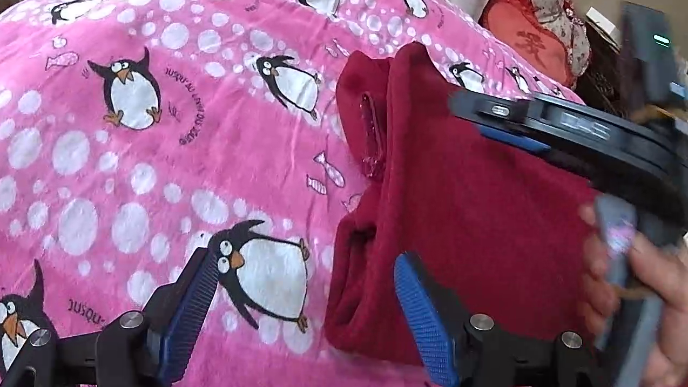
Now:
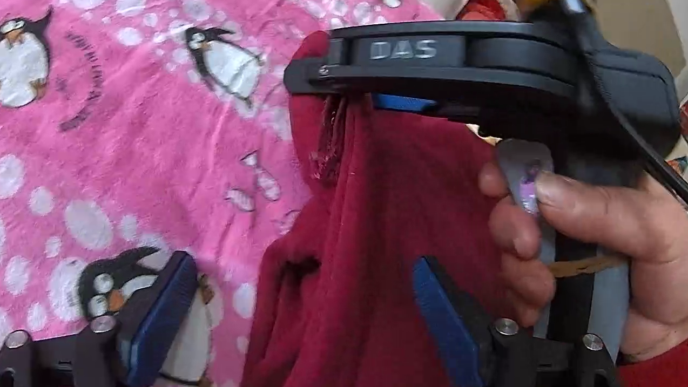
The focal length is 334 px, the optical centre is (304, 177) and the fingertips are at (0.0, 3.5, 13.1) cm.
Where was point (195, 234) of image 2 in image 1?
[289, 210]
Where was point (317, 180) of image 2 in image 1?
[370, 177]
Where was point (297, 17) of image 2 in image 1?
[340, 37]
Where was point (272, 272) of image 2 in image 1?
[344, 239]
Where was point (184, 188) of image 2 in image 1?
[276, 179]
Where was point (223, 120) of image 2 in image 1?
[297, 129]
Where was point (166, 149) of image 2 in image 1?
[258, 153]
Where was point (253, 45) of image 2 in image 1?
[310, 67]
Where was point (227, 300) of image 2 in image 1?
[317, 258]
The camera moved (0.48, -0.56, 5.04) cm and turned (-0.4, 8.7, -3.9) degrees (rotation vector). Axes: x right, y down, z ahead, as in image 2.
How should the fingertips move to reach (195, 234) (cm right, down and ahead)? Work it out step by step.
Match in image 1: (289, 210)
Lens distortion: too large to triangulate
Estimated depth ~ 11.8 cm
Right of the camera ~ -4.1 cm
Down from the camera ~ 2.1 cm
Offset = (right, down, depth) - fingertips = (-4.1, 2.1, 11.8) - (0.0, 3.5, 13.1) = (-4.1, -1.4, -1.3) cm
Would closing now pinch that exact spot? maybe
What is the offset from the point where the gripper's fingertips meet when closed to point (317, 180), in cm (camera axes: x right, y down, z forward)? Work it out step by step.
Match in image 1: (370, 177)
Lens distortion: small
Corrected for the turn = (370, 177) rotated by (0.4, -8.7, 3.9) degrees = (318, 177)
Shift in y = 177 - 180 = -3 px, too small to triangulate
Estimated depth ~ 15.3 cm
Right of the camera = (x - centre x) * depth / focal length = (317 - 304) * 15.3 / 334 = 0.6 cm
Down from the camera = (y - centre y) * depth / focal length = (180 - 177) * 15.3 / 334 = 0.1 cm
Offset = (right, down, depth) - fingertips = (0.6, 0.1, 15.3) - (0.0, 3.5, 13.1) = (0.6, -3.4, 2.2) cm
Would closing now pinch that exact spot? no
